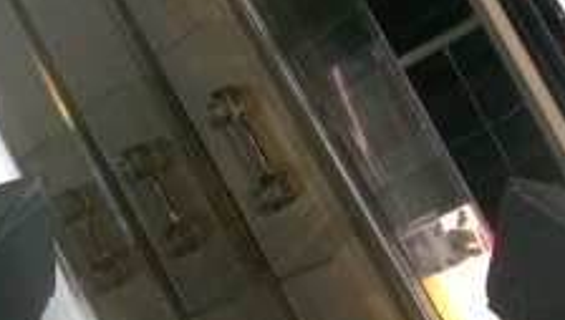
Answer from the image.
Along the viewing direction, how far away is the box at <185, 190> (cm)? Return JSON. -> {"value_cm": 15.9}
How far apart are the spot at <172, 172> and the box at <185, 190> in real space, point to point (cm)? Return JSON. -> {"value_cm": 0.6}
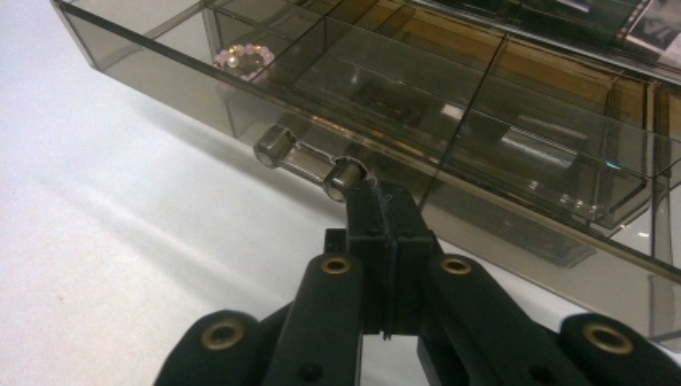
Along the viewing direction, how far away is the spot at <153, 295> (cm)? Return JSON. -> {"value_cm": 16.0}
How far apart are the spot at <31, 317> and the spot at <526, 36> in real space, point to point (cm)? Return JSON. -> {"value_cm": 31.7}
